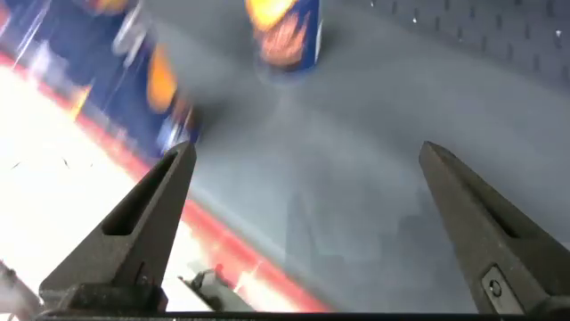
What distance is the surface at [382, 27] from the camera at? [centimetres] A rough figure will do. 34 cm.
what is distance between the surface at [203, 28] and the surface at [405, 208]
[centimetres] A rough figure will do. 30 cm.
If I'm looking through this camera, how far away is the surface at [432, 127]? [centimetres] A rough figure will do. 27 cm.
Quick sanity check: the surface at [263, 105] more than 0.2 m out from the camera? Yes.
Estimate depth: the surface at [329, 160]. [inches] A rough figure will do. 10 in.
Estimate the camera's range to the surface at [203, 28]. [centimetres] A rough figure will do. 35 cm.
